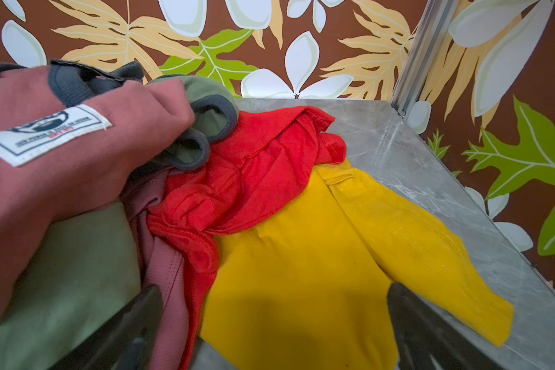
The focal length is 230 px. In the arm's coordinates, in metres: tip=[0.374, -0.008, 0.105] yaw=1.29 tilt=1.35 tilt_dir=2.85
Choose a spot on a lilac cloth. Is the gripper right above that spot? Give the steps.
Lilac cloth: pixel (160, 259)
Going straight down, the gripper lands at: (266, 353)
Offset right in the image ≈ -0.072 m
Offset up in the image ≈ 0.040 m
Image right, in the arm's axes = (cos(yaw), sin(yaw)) = (cos(1.29), sin(1.29)) = (0.277, 0.961)
Image up, in the arm's axes = (-sin(yaw), cos(yaw)) = (-0.961, 0.277)
Move = offset right · image right + offset up · image up = -0.072 · (0.277, 0.961) + 0.040 · (-0.961, 0.277) = (-0.058, -0.058) m
New position = tip + move = (0.374, -0.008) + (-0.058, -0.058) = (0.316, -0.066) m
Length of the move = √((-0.058)² + (-0.058)²) = 0.082 m
Lined up (within 0.02 m)? 0.082 ≥ 0.02, so no
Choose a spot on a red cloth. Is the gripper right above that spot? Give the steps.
Red cloth: pixel (256, 171)
Going straight down, the gripper lands at: (266, 353)
Offset right in the image ≈ -0.012 m
Offset up in the image ≈ 0.132 m
Image right, in the arm's axes = (cos(yaw), sin(yaw)) = (cos(1.29), sin(1.29)) = (0.277, 0.961)
Image up, in the arm's axes = (-sin(yaw), cos(yaw)) = (-0.961, 0.277)
Move = offset right · image right + offset up · image up = -0.012 · (0.277, 0.961) + 0.132 · (-0.961, 0.277) = (-0.130, 0.025) m
New position = tip + move = (0.374, -0.008) + (-0.130, 0.025) = (0.244, 0.017) m
Length of the move = √((-0.130)² + 0.025²) = 0.132 m
Lined up (within 0.02 m)? 0.132 ≥ 0.02, so no
